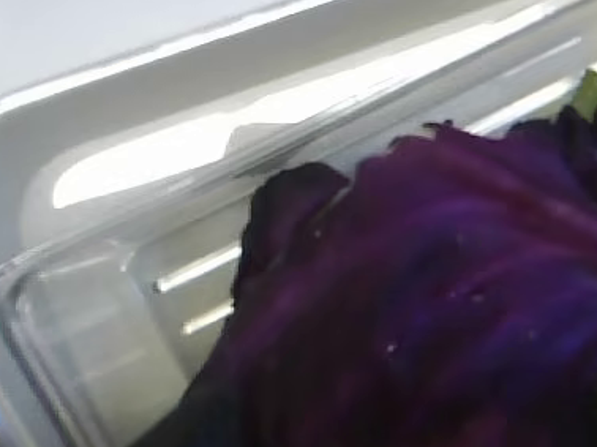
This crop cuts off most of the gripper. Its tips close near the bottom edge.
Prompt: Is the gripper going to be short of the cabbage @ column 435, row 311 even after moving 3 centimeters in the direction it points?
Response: nope

